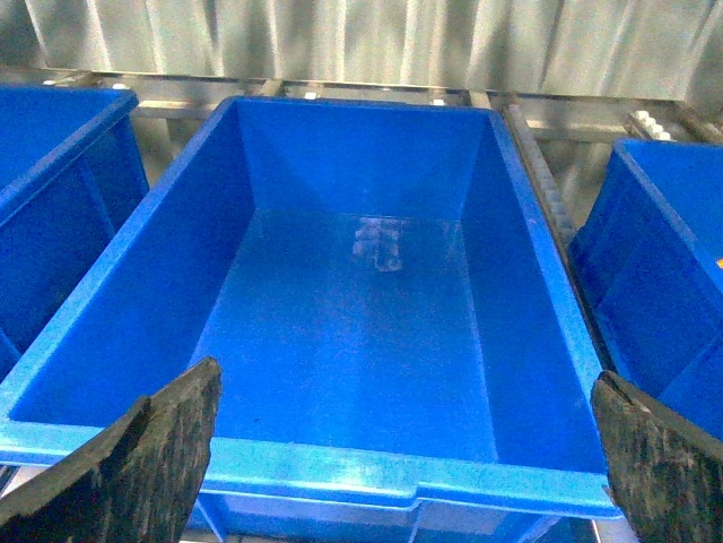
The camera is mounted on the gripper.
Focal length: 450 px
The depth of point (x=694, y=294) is 36.5 cm.
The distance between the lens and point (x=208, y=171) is 52.1 cm.
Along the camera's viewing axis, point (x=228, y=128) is 58.8 cm out.
